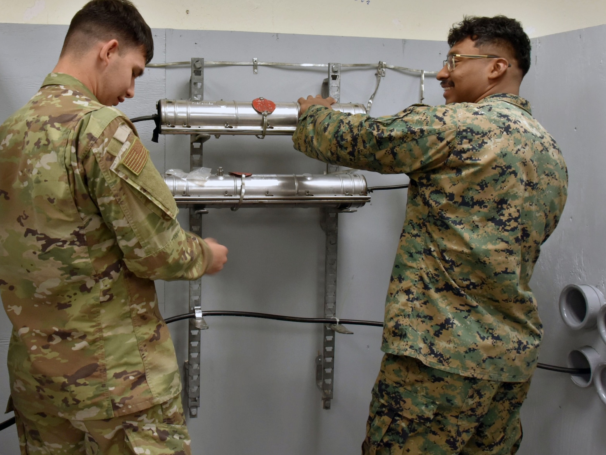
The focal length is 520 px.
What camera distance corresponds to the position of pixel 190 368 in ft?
5.42

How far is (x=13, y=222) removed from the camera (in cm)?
97

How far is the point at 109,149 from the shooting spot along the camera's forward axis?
3.10ft

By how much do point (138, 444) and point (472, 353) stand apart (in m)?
0.77

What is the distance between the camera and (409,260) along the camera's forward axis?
1.32m

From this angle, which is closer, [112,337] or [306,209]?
[112,337]

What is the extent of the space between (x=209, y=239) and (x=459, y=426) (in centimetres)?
75

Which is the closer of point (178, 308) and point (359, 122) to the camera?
point (359, 122)

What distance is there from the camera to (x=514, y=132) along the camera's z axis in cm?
125

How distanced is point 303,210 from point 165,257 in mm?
810

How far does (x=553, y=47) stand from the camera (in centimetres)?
170

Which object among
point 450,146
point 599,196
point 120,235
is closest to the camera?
point 120,235

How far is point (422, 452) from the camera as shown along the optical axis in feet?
4.24

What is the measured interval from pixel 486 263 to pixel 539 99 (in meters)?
0.81

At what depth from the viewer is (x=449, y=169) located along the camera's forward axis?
125cm

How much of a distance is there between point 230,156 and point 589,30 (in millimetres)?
1136

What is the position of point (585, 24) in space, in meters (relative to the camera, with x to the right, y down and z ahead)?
(1.13, -0.82, 2.15)

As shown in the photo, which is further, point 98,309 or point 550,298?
point 550,298

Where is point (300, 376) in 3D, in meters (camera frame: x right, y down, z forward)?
(-0.01, 0.52, 1.82)

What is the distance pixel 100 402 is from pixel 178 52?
1080mm

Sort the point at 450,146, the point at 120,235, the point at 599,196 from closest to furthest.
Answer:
the point at 120,235
the point at 450,146
the point at 599,196

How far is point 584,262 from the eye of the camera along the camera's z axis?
1.62 m

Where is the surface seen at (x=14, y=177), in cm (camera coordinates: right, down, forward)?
(-55, -10, 95)
